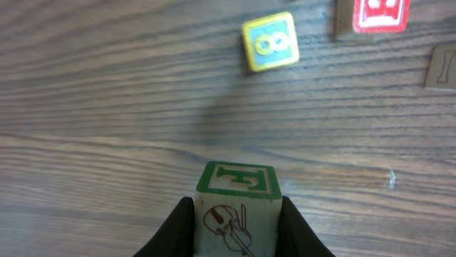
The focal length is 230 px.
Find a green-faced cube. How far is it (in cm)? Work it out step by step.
Location: (238, 195)
Opposite edges: (194, 209), (280, 209)
Span in the image = 280 - 194 = 86 px
Physical span ≈ 2.8 cm
Depth = focal length · physical span / span in the image = 230 · 2.8 / 86 = 7.5 cm
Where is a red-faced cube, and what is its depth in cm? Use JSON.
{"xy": [368, 17], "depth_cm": 13.2}
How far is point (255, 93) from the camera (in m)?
0.18
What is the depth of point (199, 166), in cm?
19.5
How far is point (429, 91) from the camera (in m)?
0.17
